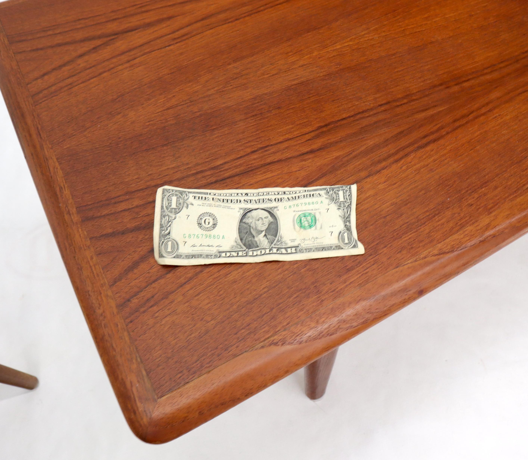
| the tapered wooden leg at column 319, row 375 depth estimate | 28.2 in |
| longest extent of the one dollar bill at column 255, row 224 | 6.2 in |
